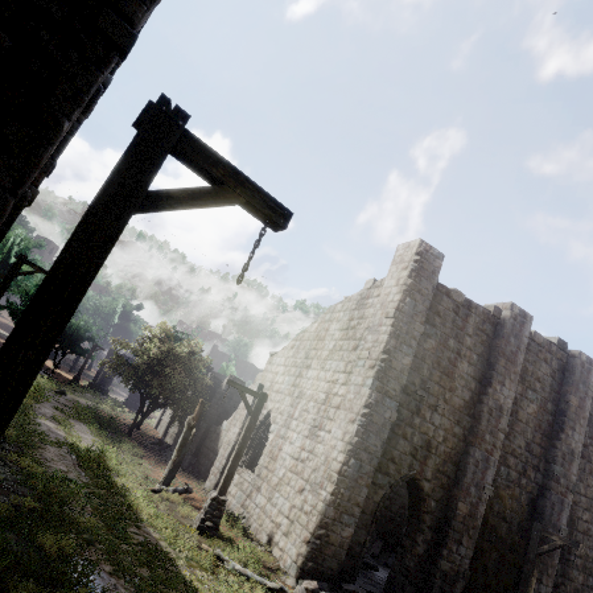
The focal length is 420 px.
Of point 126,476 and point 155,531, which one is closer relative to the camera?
point 155,531

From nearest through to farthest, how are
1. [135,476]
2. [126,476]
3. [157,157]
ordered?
[157,157] → [126,476] → [135,476]

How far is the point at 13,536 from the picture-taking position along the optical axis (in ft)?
24.7

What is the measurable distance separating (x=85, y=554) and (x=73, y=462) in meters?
7.26

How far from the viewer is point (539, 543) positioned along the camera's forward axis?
14763 mm

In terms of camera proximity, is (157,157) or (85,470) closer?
(157,157)

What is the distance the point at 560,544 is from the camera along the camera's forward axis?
14.2 metres

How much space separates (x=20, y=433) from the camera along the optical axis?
585 inches

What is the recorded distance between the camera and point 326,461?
48.3 feet

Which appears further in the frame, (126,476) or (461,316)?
(461,316)

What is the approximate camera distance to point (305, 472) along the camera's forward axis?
52.4ft

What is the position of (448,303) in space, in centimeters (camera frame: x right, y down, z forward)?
(587, 27, 1725)

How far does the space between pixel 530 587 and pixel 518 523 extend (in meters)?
3.34

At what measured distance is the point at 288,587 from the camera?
12.2m

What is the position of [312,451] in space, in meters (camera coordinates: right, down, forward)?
(0.55, 5.89, 16.30)

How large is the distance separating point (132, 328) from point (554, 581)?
63829mm

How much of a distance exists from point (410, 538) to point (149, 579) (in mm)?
10259

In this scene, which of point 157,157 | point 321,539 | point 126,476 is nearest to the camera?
point 157,157

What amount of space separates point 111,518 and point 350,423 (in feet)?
25.9

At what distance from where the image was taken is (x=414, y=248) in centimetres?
1650

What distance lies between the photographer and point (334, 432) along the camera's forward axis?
15186mm

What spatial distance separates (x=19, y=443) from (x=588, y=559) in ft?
75.0

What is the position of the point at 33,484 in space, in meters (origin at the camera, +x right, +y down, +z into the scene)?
(-6.80, 4.87, 10.38)
